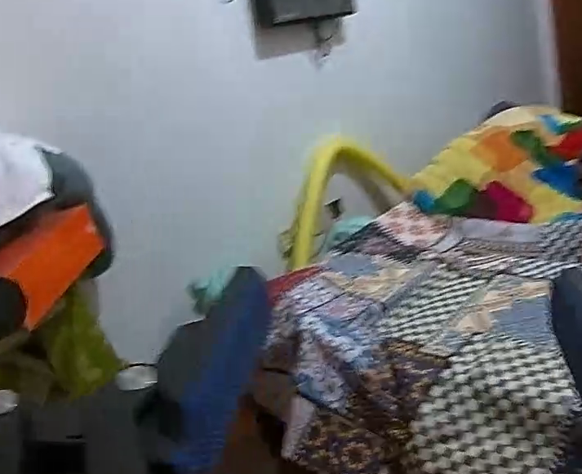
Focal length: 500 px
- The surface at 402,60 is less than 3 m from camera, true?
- Yes
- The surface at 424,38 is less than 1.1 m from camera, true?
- No
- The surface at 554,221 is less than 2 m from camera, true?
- Yes
